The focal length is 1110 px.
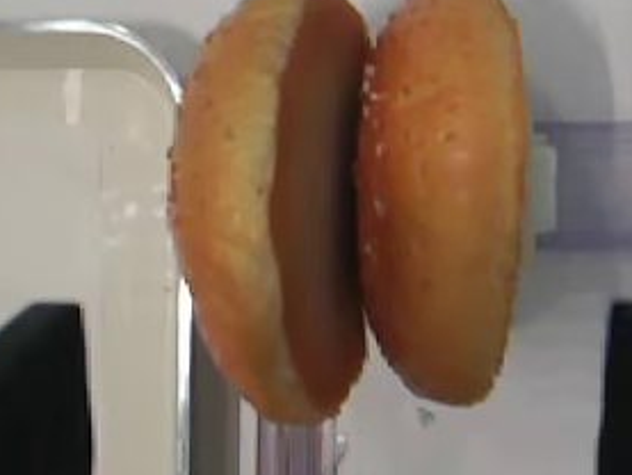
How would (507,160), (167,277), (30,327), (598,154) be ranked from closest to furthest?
(30,327)
(507,160)
(598,154)
(167,277)

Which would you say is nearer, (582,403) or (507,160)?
(507,160)

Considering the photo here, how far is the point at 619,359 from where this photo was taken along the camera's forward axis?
0.114 meters

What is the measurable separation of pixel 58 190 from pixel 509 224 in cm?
15.9

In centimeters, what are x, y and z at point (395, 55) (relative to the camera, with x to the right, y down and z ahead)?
(1.6, -3.7, 22.3)

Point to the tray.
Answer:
(185, 323)

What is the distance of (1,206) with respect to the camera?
1.062ft

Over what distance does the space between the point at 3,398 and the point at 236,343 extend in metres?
0.113

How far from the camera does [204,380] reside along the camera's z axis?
1.008 ft

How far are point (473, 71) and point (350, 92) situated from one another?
0.139 feet

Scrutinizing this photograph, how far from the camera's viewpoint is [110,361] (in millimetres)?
321

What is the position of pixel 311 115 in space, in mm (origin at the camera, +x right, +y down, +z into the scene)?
(-1, -24, 219)

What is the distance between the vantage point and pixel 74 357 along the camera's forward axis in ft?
0.382

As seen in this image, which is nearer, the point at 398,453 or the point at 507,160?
the point at 507,160

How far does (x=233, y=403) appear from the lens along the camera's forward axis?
1.035 feet

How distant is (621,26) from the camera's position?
28.9 cm

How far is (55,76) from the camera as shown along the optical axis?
0.318 metres
